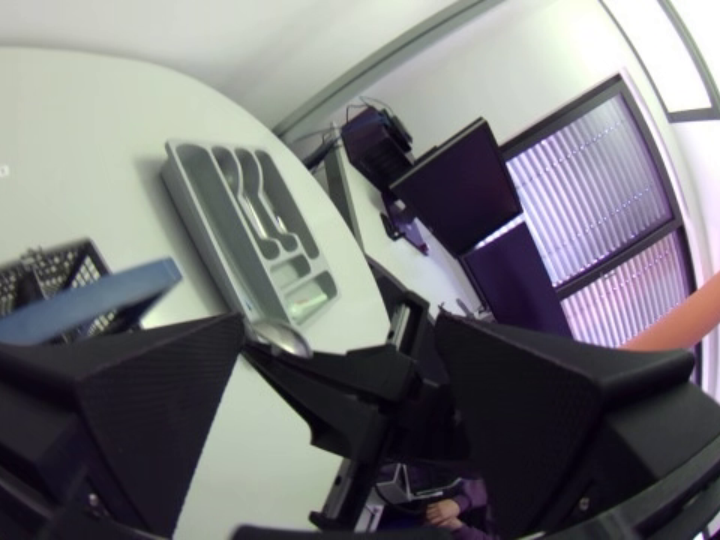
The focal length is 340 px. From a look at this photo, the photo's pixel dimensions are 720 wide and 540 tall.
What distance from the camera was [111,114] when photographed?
399 millimetres

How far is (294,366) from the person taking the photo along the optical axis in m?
0.17

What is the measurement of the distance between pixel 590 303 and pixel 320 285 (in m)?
2.45

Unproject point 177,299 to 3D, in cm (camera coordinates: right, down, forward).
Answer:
(-23.6, 4.2, 39.7)

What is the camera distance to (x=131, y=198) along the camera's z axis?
0.39m

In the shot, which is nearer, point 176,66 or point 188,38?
point 188,38

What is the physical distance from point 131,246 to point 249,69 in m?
0.73

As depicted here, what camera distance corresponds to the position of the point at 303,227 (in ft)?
2.24

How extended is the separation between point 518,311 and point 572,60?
5.418ft

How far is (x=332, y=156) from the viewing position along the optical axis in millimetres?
1374

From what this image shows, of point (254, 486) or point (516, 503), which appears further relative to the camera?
point (254, 486)

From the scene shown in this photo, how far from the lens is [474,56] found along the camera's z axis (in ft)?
5.59

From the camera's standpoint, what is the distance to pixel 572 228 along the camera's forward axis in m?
2.16

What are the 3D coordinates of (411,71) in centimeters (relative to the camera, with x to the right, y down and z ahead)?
(31.4, -113.2, 170.0)

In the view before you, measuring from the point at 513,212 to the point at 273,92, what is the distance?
1234 millimetres

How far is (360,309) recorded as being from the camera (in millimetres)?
817

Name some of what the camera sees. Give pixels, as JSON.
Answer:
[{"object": "grey drawer organizer", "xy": [249, 225]}]

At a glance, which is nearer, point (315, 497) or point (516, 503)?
point (516, 503)
